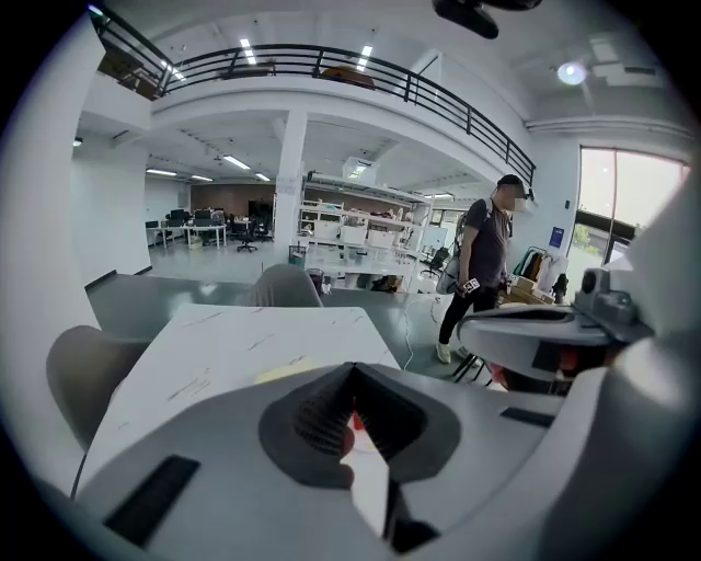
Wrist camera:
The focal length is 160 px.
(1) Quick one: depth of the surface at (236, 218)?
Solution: Approximately 4.74 meters.
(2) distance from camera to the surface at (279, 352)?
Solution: Approximately 0.39 meters.
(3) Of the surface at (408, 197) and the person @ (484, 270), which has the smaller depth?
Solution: The person @ (484, 270).
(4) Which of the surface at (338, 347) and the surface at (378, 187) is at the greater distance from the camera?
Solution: The surface at (378, 187).
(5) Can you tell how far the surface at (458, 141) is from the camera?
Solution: Approximately 1.79 meters.
